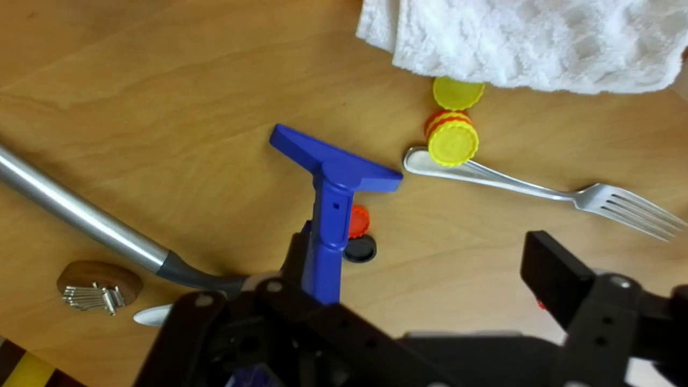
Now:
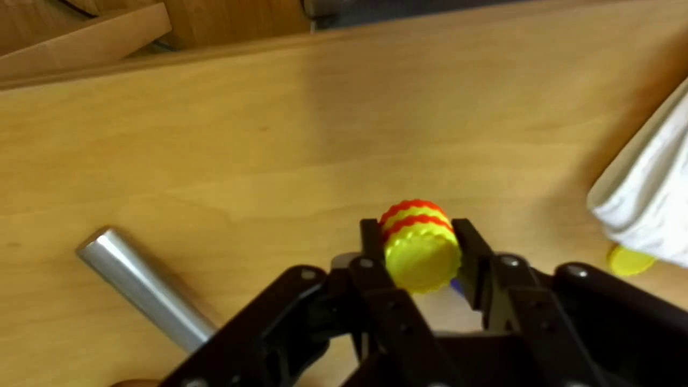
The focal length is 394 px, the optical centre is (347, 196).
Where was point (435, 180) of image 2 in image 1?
[202, 37]
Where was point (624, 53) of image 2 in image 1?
out of view
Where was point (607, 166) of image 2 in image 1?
out of view
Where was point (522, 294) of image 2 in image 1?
on the gripper
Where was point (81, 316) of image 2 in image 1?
[10, 207]
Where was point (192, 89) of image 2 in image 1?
out of view
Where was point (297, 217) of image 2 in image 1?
[108, 97]
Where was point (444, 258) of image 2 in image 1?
moved
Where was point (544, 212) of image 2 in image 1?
[333, 53]
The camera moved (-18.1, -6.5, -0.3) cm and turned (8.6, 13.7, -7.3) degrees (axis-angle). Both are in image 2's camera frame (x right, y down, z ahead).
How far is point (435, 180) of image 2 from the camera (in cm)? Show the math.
Match in image 1: (202, 37)
Lens distortion: small
Corrected for the turn = (202, 37) rotated by (-8.6, -13.7, 7.3) degrees = (115, 64)
Parallax in x = 115 − 435 = -320 px
Pixels from centre = 115 − 347 = -232 px
Depth = (focal length × move right − pixels from centre × move ahead) ÷ parallax = (394 × (-18.1) − (-232) × (-0.3)) ÷ (-320) = (-7131.4 − 69.6) ÷ (-320) = -7201 ÷ (-320) = 22.5 cm
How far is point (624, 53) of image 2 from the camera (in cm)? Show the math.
Match in image 1: out of view, so can't triangulate
Estimated depth ≈ 19.6 cm
